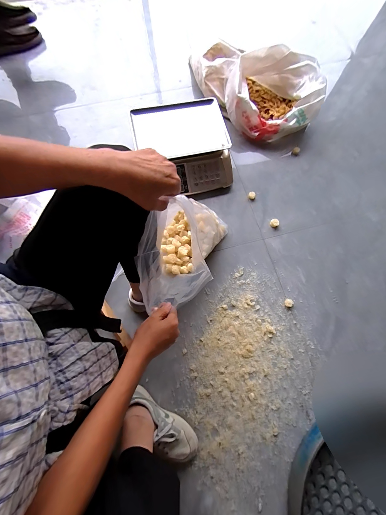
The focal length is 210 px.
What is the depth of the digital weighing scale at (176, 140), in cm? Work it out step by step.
Edge pixels: (136, 148), (229, 134)
True span: about 35.9 cm
Apparent span = sqrt((229 - 136)^2 + (148 - 134)^2) = 94 px
Depth = focal length * true span / apparent span = 210 * 35.9 / 94 = 80.2 cm
